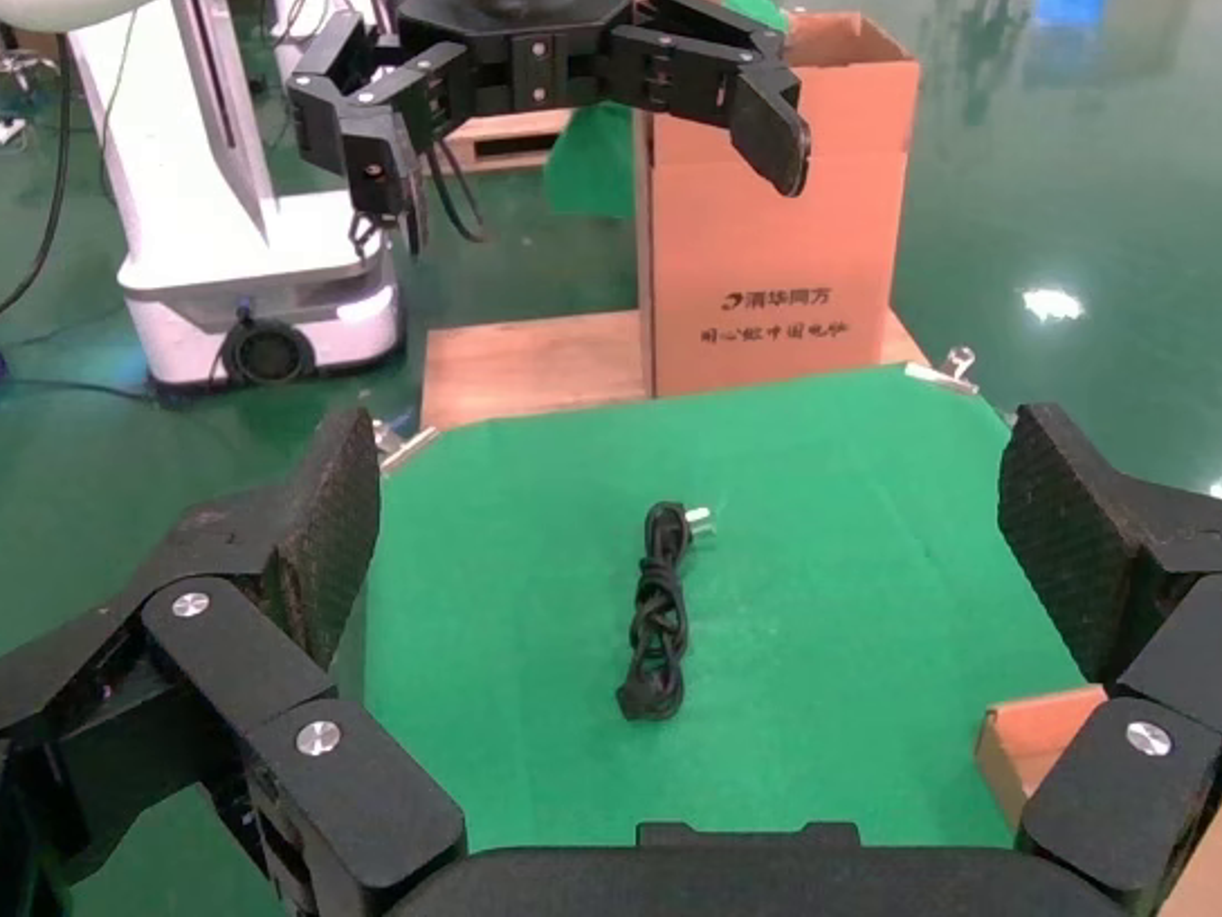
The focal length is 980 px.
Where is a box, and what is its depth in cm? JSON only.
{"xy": [762, 264], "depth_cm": 161.0}
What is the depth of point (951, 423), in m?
0.959
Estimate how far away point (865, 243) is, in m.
1.603
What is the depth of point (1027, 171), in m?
2.747
